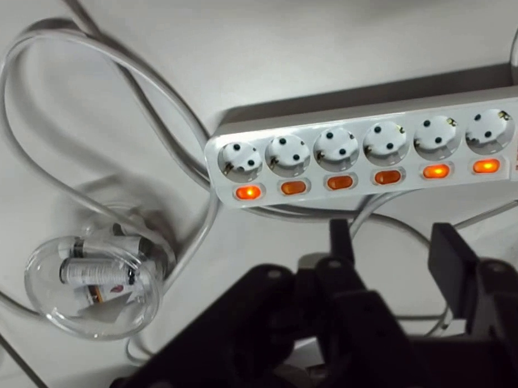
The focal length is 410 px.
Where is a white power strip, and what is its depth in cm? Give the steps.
Location: (500, 134)
Endpoints: (393, 102), (402, 190)
Size in pixels = √((402 − 393)² + (190 − 102)²) = 88 px
True size ≈ 7.7 cm
Distance = focal length × true size ÷ size in pixels = 410 × 7.7 ÷ 88 = 35.9 cm
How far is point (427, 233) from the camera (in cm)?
43.6
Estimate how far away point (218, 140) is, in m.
0.343
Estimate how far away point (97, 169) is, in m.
0.394
